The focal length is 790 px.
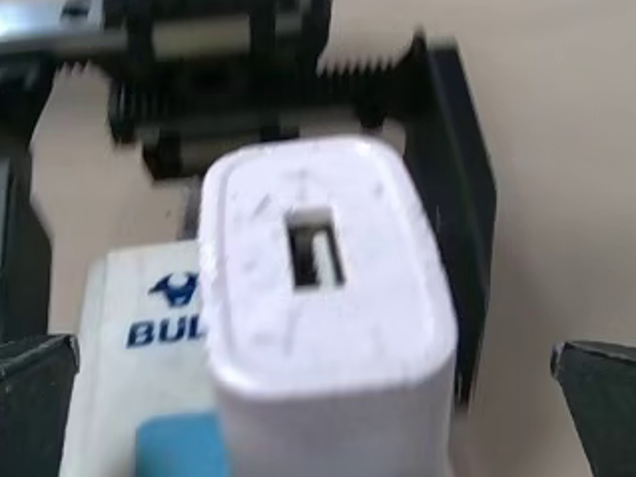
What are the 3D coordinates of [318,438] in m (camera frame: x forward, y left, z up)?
(0.073, 0.000, -0.019)

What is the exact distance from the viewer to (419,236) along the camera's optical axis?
85mm

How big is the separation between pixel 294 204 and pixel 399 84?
3.32 inches

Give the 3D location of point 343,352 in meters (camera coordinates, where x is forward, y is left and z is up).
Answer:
(0.073, -0.002, -0.011)

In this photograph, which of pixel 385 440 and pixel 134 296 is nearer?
pixel 385 440

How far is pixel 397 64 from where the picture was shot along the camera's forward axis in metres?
0.167

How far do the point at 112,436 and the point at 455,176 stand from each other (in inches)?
3.04

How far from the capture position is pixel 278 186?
95 mm

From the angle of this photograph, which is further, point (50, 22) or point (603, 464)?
point (50, 22)

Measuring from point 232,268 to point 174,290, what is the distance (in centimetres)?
6.0

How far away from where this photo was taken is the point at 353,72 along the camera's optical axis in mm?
167

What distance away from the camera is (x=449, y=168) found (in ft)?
0.493

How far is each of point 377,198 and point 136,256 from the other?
2.71 inches

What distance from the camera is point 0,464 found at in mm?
71

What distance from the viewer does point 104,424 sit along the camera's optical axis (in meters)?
0.115

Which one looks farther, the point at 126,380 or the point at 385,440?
the point at 126,380

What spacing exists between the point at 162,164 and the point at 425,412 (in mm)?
109

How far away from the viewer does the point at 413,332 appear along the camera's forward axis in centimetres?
7.4

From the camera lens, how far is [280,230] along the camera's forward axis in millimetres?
87

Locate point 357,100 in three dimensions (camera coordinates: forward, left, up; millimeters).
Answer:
(167, -8, 29)
